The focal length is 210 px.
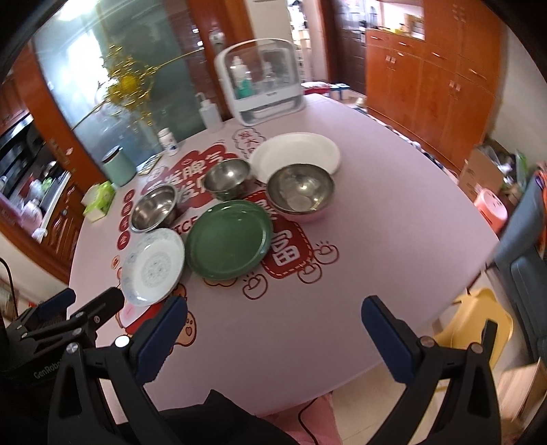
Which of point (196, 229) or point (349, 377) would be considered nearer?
point (349, 377)

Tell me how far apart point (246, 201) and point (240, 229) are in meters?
0.059

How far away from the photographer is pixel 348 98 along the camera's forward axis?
7.552 feet

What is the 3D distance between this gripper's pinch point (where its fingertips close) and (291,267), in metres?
0.221

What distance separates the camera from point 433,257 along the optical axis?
11.81 inches

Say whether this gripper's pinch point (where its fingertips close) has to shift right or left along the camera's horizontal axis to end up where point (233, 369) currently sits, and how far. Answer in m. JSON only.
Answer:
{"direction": "left", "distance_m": 0.064}

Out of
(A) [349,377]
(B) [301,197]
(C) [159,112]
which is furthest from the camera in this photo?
(C) [159,112]

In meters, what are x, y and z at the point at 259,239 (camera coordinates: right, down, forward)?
(-0.028, 0.007, 0.379)

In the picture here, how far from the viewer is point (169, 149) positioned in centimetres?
63.5

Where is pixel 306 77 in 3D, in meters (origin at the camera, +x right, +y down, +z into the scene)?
(0.495, -2.460, 2.541)

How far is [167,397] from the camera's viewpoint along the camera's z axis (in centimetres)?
24.4

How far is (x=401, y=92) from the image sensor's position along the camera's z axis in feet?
4.412

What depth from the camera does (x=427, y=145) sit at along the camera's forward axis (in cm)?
143.4

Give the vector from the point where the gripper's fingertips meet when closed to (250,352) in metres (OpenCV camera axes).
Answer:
(-0.037, 0.140, 0.151)

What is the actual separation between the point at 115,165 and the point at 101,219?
20.5 centimetres

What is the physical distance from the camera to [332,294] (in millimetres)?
308

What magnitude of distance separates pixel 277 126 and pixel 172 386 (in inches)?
29.13

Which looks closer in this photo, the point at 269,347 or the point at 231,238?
the point at 269,347

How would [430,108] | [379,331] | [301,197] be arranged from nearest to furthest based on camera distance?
[379,331] → [301,197] → [430,108]

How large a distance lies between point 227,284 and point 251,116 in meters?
0.562

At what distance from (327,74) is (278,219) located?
330.8cm

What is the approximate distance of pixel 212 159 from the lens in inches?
22.72

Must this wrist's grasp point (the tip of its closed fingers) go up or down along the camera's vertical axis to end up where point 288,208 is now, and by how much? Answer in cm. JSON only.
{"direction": "up", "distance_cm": 8.5}

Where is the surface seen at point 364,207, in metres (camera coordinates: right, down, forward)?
(0.179, -0.056, 0.387)

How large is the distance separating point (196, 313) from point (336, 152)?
1.526 feet

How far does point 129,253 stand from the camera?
396 mm

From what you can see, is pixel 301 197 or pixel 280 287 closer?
pixel 280 287
